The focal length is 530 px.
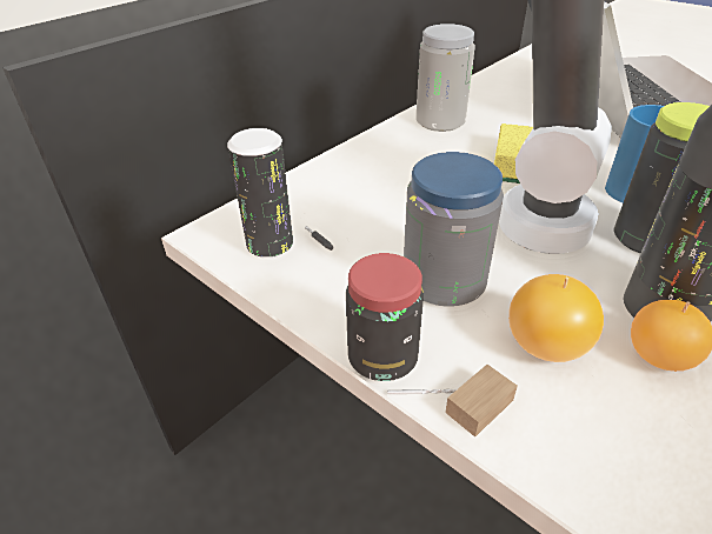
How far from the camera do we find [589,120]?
51.2 centimetres

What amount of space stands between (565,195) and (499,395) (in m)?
0.233

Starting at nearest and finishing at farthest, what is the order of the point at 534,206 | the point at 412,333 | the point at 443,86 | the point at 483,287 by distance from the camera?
the point at 412,333 < the point at 483,287 < the point at 534,206 < the point at 443,86

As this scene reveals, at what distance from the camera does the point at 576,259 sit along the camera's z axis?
578 millimetres

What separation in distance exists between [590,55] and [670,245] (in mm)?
182

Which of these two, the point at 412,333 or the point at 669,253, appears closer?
the point at 412,333

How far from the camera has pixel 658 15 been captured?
126.1 centimetres

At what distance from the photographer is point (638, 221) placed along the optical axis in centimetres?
56.2

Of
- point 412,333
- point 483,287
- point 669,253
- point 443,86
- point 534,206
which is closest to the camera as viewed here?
point 412,333

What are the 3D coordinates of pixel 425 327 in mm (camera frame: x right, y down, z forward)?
(66, 58, 505)

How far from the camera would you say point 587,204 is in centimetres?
59.7

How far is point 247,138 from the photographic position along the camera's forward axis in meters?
0.519

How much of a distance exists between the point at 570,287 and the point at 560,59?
209 millimetres

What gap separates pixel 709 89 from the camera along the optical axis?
0.891 meters

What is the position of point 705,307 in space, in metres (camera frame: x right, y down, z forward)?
(0.305, 0.035, 0.467)

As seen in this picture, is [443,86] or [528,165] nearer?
[528,165]

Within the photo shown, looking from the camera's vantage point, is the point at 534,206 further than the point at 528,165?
Yes

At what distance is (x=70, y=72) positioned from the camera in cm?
72.9

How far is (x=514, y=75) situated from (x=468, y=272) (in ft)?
2.106

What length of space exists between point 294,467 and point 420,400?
2.936 ft

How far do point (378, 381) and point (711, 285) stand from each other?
0.957ft

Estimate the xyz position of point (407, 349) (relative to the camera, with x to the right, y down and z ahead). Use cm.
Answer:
(4.2, 6.8, 43.4)

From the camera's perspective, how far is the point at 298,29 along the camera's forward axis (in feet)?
3.269
